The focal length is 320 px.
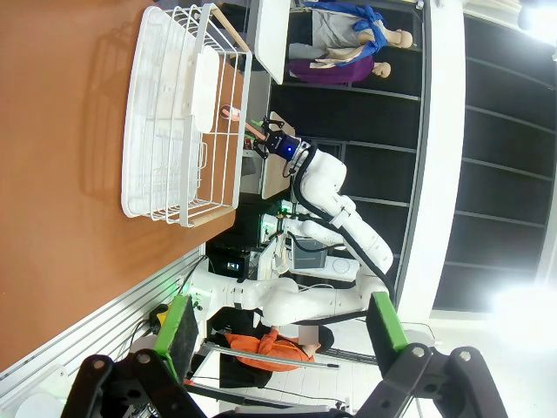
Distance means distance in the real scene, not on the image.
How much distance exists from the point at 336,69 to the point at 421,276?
2314 millimetres

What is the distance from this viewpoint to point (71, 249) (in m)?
0.415

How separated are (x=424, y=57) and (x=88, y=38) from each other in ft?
11.188

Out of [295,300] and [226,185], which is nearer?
[295,300]

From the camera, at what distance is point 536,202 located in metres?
2.884

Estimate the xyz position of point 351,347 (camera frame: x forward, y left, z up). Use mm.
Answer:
(2879, -721, -1327)

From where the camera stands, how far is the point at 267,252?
2520 mm

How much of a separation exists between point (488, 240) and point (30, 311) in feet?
12.811

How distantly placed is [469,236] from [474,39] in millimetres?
2262

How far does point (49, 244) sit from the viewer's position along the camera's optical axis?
0.365 metres

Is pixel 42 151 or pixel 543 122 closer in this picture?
pixel 42 151

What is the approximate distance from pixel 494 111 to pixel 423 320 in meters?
2.530

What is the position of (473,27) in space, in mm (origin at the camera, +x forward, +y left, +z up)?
(2651, -2231, 2123)

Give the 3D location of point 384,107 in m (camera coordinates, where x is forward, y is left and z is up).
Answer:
(3.080, -1.118, 1.119)

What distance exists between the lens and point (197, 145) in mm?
834

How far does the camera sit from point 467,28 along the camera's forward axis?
2.671 meters

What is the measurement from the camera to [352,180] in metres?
3.308

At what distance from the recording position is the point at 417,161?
312.3cm

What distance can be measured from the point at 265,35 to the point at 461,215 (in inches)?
114.26

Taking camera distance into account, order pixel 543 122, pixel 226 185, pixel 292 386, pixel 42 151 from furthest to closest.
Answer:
pixel 543 122, pixel 292 386, pixel 226 185, pixel 42 151

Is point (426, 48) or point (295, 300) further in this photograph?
point (426, 48)

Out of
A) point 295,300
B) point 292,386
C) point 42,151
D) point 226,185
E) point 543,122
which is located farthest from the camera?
point 543,122

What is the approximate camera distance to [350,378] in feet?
8.257
